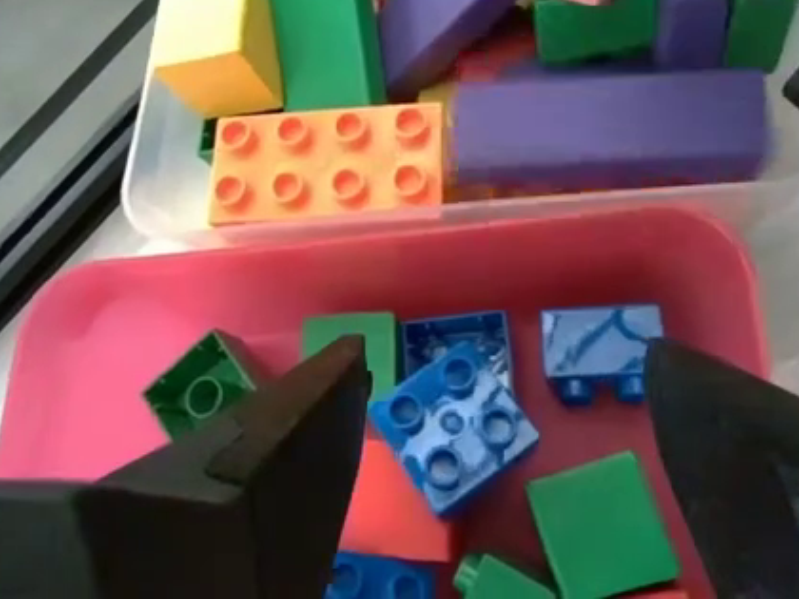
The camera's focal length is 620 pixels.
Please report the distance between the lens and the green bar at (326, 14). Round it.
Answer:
It's 19 cm away.
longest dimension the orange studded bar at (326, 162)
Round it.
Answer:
About 6 cm.
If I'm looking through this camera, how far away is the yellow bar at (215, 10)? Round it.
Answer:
The camera is 18 cm from the yellow bar at (215, 10).
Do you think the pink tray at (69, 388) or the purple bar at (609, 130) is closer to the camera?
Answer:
It's the purple bar.
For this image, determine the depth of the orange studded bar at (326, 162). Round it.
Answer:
16 cm from the camera.
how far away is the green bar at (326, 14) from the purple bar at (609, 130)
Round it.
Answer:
Best guess: 10 cm.
